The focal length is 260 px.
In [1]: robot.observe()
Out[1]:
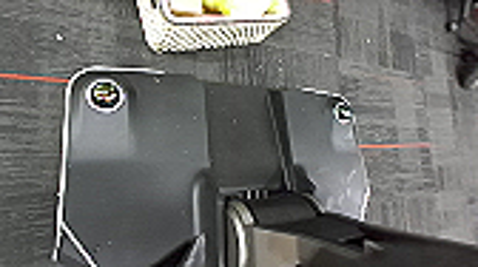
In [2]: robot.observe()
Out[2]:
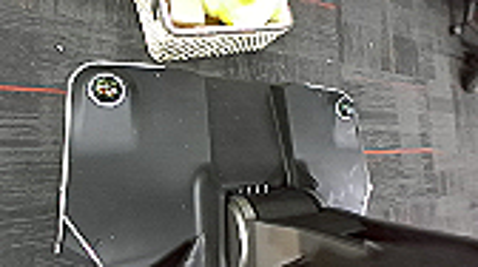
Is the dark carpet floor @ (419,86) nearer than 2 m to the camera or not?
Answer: Yes.
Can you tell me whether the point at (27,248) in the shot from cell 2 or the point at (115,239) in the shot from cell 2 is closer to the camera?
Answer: The point at (115,239) in the shot from cell 2.
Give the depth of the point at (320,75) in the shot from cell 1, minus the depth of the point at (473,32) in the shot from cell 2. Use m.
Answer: -0.463 m.
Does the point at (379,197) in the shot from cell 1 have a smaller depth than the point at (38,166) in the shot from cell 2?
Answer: No.
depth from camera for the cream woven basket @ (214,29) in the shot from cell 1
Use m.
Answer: About 0.622 m.
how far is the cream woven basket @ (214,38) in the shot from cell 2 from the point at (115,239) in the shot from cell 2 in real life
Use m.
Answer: About 0.481 m.
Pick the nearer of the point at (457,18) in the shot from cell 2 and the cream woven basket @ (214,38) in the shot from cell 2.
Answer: The cream woven basket @ (214,38) in the shot from cell 2.
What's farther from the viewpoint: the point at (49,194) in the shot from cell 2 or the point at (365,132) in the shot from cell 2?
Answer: The point at (365,132) in the shot from cell 2.
